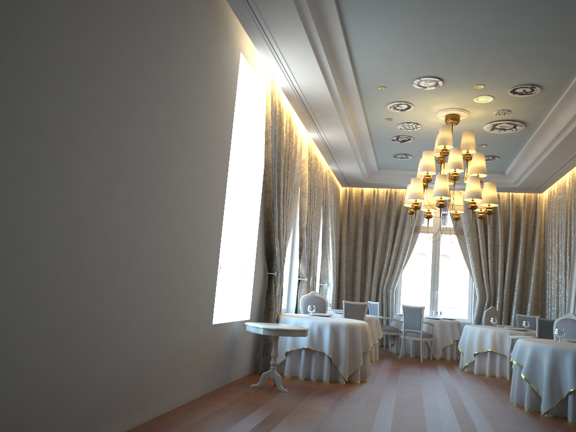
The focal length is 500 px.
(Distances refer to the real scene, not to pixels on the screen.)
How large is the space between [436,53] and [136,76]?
13.1ft

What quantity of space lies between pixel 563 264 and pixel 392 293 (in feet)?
12.8

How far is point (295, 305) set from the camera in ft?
31.9

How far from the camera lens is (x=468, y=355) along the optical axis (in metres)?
9.25

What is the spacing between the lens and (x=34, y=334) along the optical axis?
9.75ft

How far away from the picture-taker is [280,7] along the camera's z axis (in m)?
5.09

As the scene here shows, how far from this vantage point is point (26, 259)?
2887mm

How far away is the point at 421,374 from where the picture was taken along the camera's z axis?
8393 mm

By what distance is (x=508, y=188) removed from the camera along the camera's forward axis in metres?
12.0

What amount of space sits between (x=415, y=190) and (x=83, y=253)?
559 centimetres

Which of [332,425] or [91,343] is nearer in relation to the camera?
[91,343]

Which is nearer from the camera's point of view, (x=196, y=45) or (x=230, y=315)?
(x=196, y=45)

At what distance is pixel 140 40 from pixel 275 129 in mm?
3464

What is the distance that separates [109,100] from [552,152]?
8.14 meters

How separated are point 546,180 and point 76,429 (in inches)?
420

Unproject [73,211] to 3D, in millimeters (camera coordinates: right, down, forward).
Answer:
(-1402, -31, 3267)

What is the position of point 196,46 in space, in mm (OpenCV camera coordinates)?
(-906, -1670, 4911)

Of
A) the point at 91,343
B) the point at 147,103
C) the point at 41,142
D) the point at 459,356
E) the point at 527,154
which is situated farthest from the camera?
the point at 459,356

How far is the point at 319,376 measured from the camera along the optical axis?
7.00 meters

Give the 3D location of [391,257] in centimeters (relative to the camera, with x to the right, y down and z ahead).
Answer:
(265, 108, 1282)

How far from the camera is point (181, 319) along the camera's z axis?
192 inches

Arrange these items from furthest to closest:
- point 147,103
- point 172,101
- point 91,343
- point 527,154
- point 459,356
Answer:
point 459,356, point 527,154, point 172,101, point 147,103, point 91,343
